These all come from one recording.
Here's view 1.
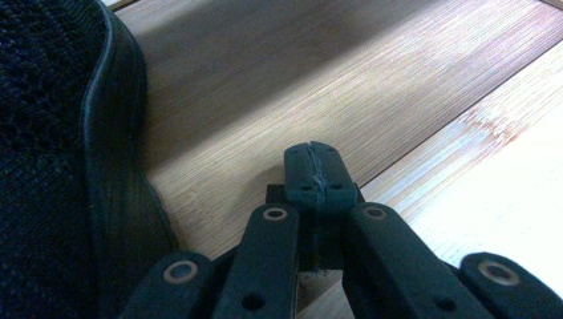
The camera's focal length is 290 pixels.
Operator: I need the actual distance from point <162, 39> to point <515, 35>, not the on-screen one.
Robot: Roughly 18.9cm
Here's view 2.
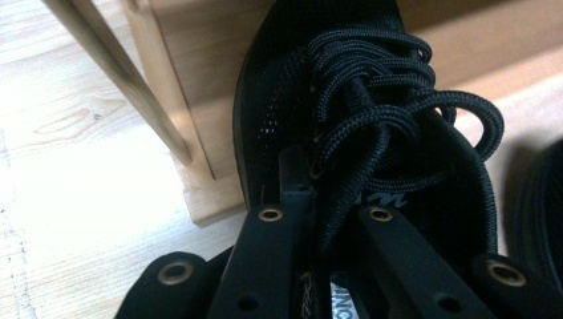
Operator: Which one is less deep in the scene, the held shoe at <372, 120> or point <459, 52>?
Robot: The held shoe at <372, 120>
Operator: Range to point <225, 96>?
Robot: Roughly 20.8cm
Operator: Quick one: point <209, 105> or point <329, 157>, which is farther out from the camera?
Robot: Point <209, 105>
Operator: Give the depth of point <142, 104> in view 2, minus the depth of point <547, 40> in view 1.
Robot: -2.2cm
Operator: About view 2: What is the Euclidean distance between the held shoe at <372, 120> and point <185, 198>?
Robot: Roughly 13.2cm
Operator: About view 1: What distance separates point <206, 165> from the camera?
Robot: Roughly 12.5cm
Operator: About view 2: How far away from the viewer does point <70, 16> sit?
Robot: Roughly 7.2cm
